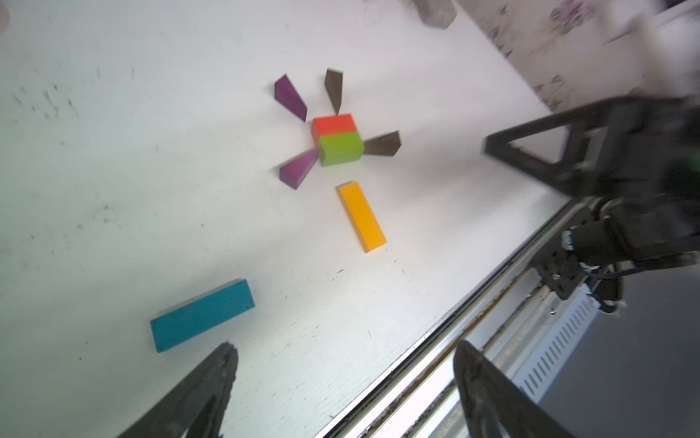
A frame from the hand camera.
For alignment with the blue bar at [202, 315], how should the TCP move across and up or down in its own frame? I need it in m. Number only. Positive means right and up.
-0.143, -0.105
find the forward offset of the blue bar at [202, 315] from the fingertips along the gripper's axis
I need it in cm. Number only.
11.4
